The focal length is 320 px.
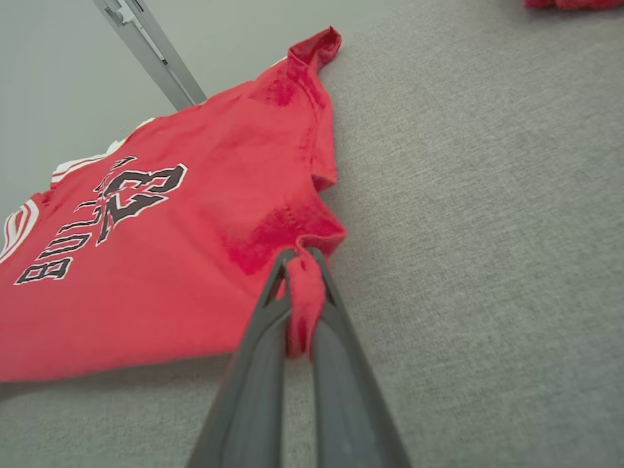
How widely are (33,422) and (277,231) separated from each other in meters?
0.196

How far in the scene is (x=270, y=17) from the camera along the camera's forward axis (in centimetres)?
62.5

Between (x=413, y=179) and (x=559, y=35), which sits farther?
(x=559, y=35)

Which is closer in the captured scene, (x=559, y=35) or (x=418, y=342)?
(x=418, y=342)

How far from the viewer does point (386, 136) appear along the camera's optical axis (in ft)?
0.662

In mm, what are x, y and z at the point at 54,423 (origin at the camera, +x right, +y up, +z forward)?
(-151, -112, 172)

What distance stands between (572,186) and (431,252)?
0.065 meters

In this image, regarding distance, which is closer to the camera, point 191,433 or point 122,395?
point 191,433

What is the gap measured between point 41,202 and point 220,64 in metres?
0.467

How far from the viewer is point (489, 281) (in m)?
0.134

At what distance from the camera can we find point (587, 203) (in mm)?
137

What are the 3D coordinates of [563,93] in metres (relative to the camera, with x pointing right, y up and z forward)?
(0.131, 0.073, 0.173)

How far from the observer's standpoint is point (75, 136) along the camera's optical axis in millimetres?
722

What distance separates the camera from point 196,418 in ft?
0.479

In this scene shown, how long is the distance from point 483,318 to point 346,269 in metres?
0.060

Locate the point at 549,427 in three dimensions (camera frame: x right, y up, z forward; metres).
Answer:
(0.075, -0.061, 0.104)

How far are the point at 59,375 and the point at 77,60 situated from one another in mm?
726

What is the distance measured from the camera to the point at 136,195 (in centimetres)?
24.2

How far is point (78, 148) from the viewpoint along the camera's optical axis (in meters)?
0.744

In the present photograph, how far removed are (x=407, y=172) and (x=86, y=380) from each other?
0.731 ft

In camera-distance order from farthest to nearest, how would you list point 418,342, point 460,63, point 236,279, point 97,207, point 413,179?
1. point 97,207
2. point 460,63
3. point 413,179
4. point 236,279
5. point 418,342

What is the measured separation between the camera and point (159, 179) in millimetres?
250

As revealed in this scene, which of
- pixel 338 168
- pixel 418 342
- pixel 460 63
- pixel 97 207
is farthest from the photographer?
pixel 97 207
